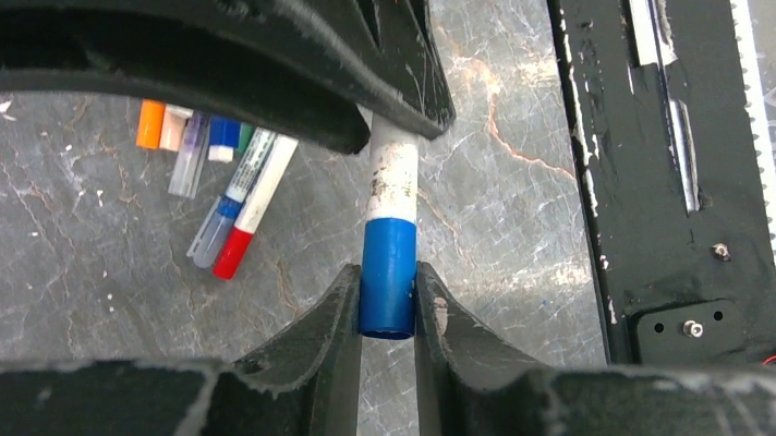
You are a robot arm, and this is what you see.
Only counting the approach direction, the orange cap at <148, 124> is forward of the fingertip plane by 13.0 cm.
Of the red cap at <234, 252> and the blue pen cap at <387, 269>, the fingertips are closer to the blue pen cap.
The gap between the jaw tips and the white-barrelled pen at <393, 176> is about 3.4 cm.
The left-right offset of the orange cap at <148, 124> with respect to the end effector is 13.7 cm to the left.
